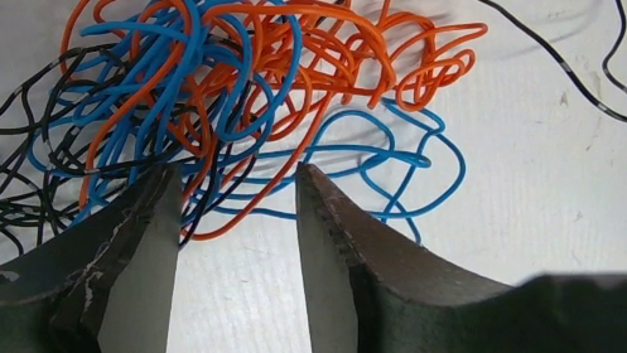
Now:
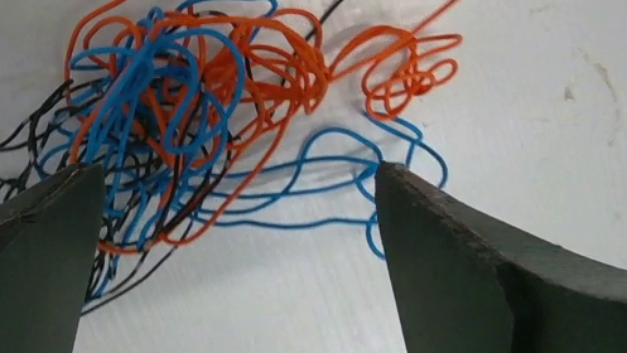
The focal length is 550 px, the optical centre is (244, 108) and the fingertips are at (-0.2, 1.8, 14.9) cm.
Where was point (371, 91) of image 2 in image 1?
[401, 80]
